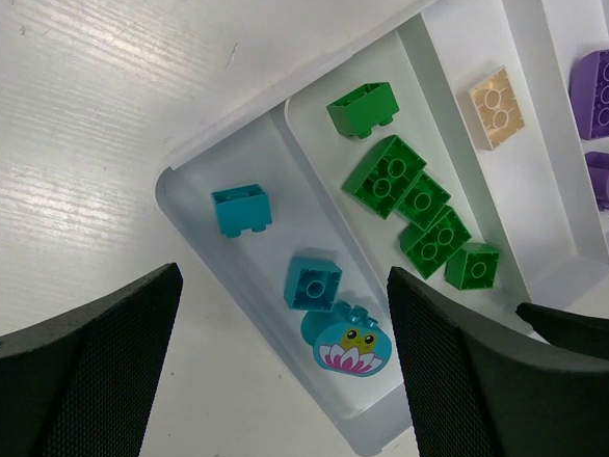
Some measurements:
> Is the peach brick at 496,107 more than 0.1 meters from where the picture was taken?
Yep.
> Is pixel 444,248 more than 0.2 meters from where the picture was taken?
Yep.
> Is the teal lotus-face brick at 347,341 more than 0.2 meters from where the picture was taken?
Yep.
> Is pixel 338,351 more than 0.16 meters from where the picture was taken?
Yep.
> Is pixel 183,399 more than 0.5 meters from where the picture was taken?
Nope.
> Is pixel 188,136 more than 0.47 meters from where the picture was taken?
Nope.
